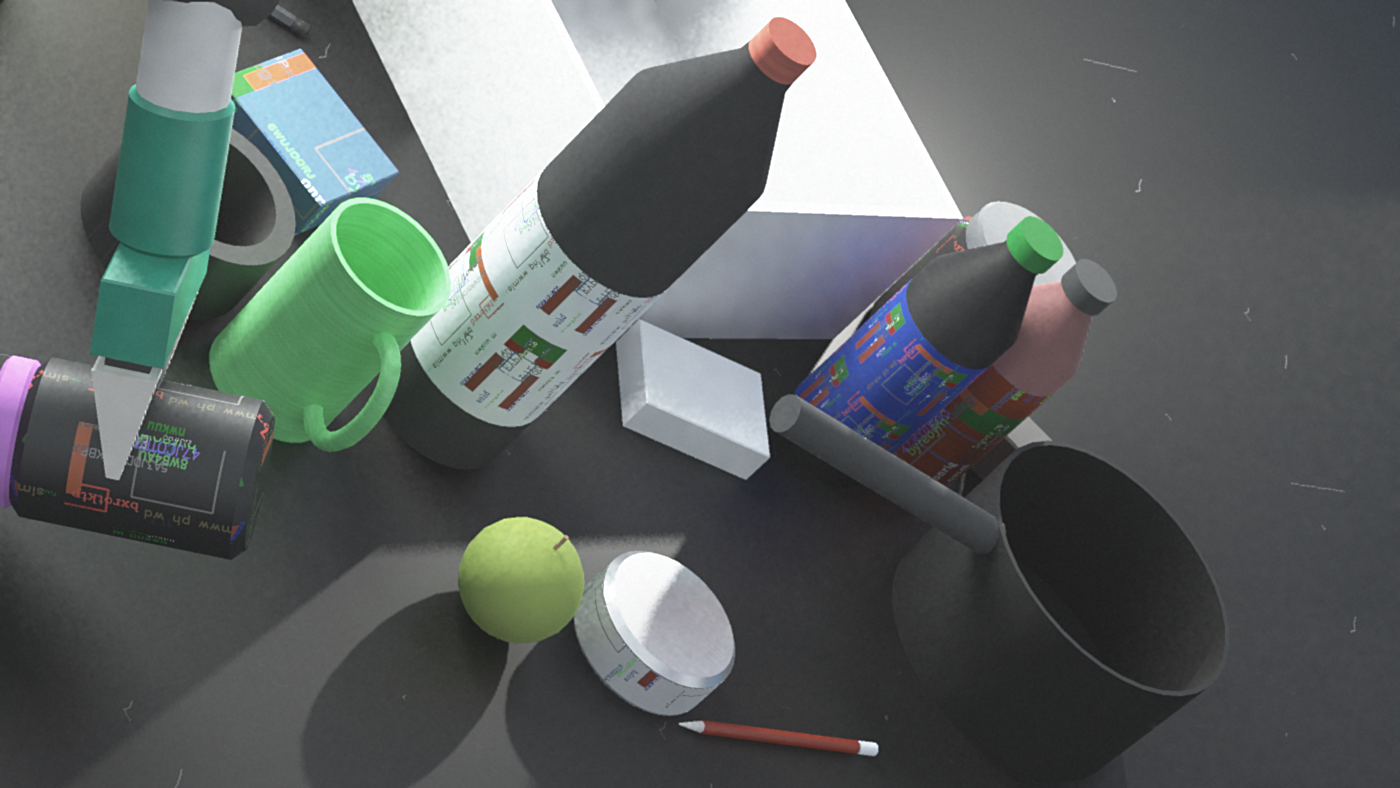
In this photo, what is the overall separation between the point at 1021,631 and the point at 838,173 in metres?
0.330

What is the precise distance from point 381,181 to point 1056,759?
494mm

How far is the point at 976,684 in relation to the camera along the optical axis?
8.323 ft

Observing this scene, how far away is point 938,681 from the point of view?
2550 mm

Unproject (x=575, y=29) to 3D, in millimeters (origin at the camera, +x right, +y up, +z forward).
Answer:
(-74, 215, 2723)

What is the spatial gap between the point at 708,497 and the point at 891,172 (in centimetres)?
24.9

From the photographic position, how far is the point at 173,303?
6.720 ft

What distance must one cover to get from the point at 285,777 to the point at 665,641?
26.2 cm

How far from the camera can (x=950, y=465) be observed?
2.646m

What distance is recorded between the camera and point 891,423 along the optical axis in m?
2.580

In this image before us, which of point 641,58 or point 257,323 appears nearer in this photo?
point 257,323

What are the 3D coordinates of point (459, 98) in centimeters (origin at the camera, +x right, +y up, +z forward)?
(-13.3, 16.3, 254.6)

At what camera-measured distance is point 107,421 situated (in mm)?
2079

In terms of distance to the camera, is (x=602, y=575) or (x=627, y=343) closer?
(x=602, y=575)

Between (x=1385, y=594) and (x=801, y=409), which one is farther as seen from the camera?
(x=1385, y=594)

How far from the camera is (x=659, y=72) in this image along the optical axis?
229.2cm

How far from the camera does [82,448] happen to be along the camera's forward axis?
2105 millimetres
